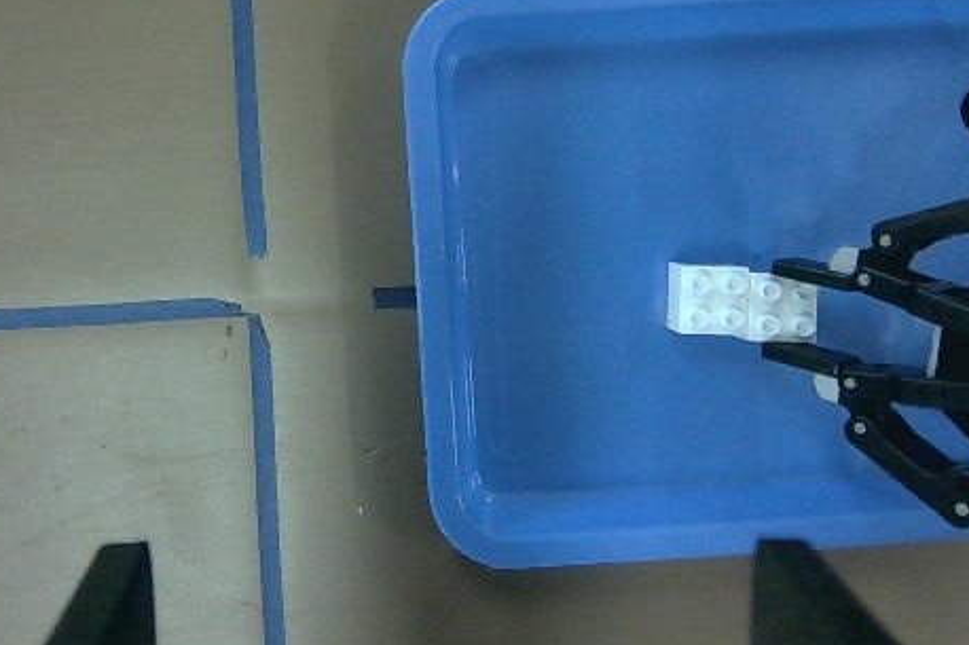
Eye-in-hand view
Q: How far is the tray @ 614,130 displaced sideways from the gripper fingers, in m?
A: Right by 0.100 m.
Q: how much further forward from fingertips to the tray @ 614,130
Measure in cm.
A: 32.2 cm.
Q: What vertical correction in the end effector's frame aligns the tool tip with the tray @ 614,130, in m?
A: Up by 0.057 m.
